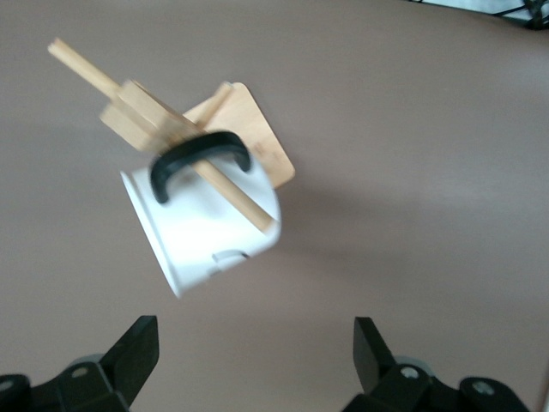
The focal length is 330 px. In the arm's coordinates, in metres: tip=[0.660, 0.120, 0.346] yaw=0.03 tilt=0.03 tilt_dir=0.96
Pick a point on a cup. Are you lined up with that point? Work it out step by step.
Cup: at (207, 227)
Spot straight below the gripper: (266, 236)
Offset right in the image: about -0.033 m
Offset up in the image: about 0.048 m
Image right, in the arm's axes = (cos(yaw), sin(yaw)) = (cos(0.03), sin(0.03)) = (1.000, 0.030)
Image up, in the arm's axes = (-sin(yaw), cos(yaw)) = (-0.030, 1.000)
Move = offset right * image right + offset up * image up = -0.033 * (1.000, 0.030) + 0.048 * (-0.030, 1.000) = (-0.034, 0.047) m
New position = tip + move = (0.660, 0.120) + (-0.034, 0.047) = (0.626, 0.167) m
Length of the move = sqrt((-0.034)^2 + 0.047^2) = 0.058 m
Lined up (within 0.02 m)? 0.058 >= 0.02, so no
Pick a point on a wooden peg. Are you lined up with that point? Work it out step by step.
Wooden peg: at (231, 192)
Spot straight below the gripper: (266, 236)
Offset right in the image: about -0.013 m
Offset up in the image: about 0.070 m
Image right, in the arm's axes = (cos(yaw), sin(yaw)) = (cos(0.03), sin(0.03)) = (1.000, 0.030)
Image up, in the arm's axes = (-sin(yaw), cos(yaw)) = (-0.030, 1.000)
Move = offset right * image right + offset up * image up = -0.013 * (1.000, 0.030) + 0.070 * (-0.030, 1.000) = (-0.015, 0.070) m
New position = tip + move = (0.660, 0.120) + (-0.015, 0.070) = (0.645, 0.190) m
Length of the move = sqrt((-0.015)^2 + 0.070^2) = 0.072 m
Lined up (within 0.02 m)? 0.072 >= 0.02, so no
